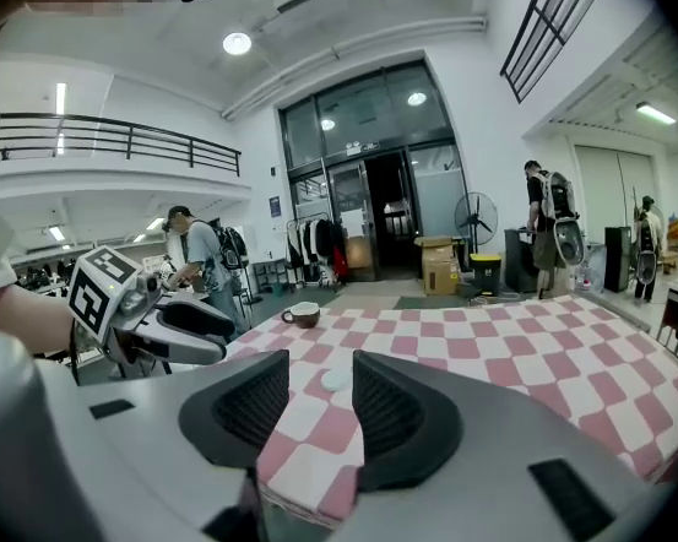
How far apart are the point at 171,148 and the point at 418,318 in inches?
178.68

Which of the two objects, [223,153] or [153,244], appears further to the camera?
[153,244]

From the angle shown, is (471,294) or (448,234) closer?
(471,294)

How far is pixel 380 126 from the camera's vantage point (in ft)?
10.208

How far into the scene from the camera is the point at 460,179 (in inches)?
111.86

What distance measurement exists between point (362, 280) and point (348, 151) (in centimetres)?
263.1

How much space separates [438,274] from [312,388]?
2.655m

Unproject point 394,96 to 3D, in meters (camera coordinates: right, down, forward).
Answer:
(1.206, -3.515, 2.848)

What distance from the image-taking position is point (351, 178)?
347.4cm

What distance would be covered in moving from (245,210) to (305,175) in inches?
69.90

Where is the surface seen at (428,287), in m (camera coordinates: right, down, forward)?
(1.322, 0.249, 2.631)

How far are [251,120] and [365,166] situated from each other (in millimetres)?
3247

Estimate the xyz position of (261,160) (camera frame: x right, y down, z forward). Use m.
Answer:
(-1.792, -2.631, 3.738)

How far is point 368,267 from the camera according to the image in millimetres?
3740

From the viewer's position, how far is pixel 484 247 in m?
2.535

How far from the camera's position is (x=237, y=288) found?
100.24 inches

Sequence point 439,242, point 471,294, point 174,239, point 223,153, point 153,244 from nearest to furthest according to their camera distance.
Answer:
1. point 471,294
2. point 439,242
3. point 223,153
4. point 153,244
5. point 174,239

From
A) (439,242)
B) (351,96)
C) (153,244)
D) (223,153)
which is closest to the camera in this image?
(439,242)

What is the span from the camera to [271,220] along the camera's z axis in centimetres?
396.6

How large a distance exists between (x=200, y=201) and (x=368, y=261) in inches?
166.90

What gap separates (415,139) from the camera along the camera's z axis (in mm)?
2879

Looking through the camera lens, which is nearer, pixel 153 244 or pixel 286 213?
pixel 286 213

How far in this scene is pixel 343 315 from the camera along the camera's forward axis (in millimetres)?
677
